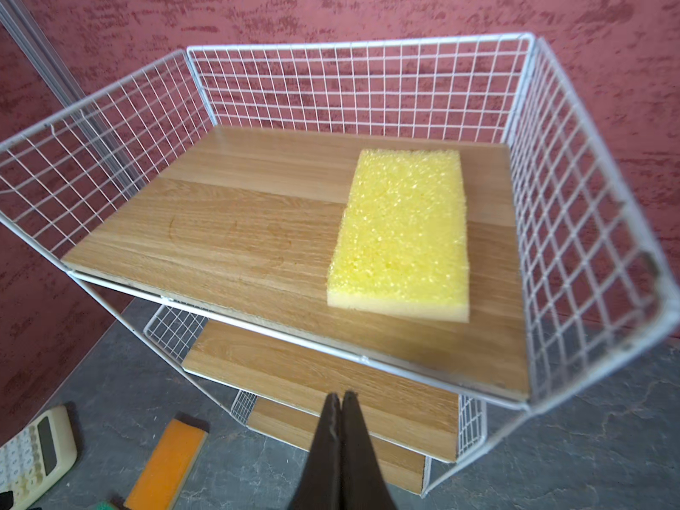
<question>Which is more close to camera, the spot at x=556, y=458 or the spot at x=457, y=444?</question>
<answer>the spot at x=457, y=444</answer>
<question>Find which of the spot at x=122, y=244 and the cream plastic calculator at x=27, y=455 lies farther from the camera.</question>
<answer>the cream plastic calculator at x=27, y=455</answer>
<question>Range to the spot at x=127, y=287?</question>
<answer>18.9 centimetres</answer>
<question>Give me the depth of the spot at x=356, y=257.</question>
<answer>14.4 centimetres</answer>
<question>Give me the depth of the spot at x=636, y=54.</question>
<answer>28.7 centimetres</answer>
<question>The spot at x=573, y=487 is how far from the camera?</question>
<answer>41.6 centimetres</answer>
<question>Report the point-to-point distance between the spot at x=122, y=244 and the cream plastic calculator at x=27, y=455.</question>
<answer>57.6 centimetres</answer>
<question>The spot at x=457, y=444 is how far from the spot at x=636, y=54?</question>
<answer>39.4 centimetres</answer>
